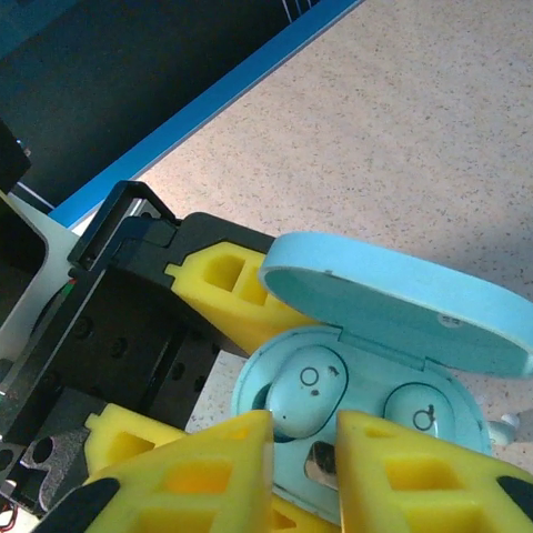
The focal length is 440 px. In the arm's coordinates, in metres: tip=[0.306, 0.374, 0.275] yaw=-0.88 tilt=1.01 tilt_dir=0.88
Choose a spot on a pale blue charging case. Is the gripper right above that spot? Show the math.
Pale blue charging case: at (406, 300)
Where the gripper would land: (304, 432)
Gap right in the image ~ 0.025 m
Gap up in the image ~ 0.014 m
Image right, in the arm's axes = (cos(yaw), sin(yaw)) = (cos(-0.88), sin(-0.88)) = (0.637, -0.771)
Image up, in the arm's axes = (-sin(yaw), cos(yaw)) = (0.771, 0.637)
Move = gap right * image right + gap up * image up = 0.025 * (0.637, -0.771) + 0.014 * (0.771, 0.637) = (0.027, -0.010) m
New position = tip + move = (0.306, 0.374) + (0.027, -0.010) = (0.333, 0.364) m
Length of the move = sqrt(0.027**2 + (-0.010)**2) = 0.029 m
Lined up (within 0.02 m)? 0.029 >= 0.02, so no
